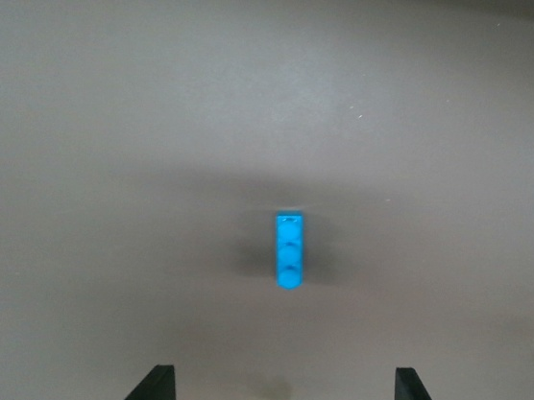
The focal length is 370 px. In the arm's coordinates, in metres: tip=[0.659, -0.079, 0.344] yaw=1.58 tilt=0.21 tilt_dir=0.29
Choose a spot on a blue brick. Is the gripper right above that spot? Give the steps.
Blue brick: at (289, 221)
Spot straight below the gripper: (286, 206)
Gap right in the image ≈ 0.003 m
Gap up in the image ≈ -0.009 m
Image right, in the arm's axes = (cos(yaw), sin(yaw)) = (cos(1.58), sin(1.58)) = (-0.009, 1.000)
Image up, in the arm's axes = (-sin(yaw), cos(yaw)) = (-1.000, -0.009)
Move = gap right × image right + gap up × image up = 0.003 × (-0.009, 1.000) + (-0.009) × (-1.000, -0.009) = (0.009, 0.003) m
Target = tip + move = (0.659, -0.079) + (0.009, 0.003) = (0.668, -0.076) m
Length of the move = √(0.009² + 0.003²) = 0.009 m
Lined up (within 0.02 m)? 0.009 < 0.02, so yes
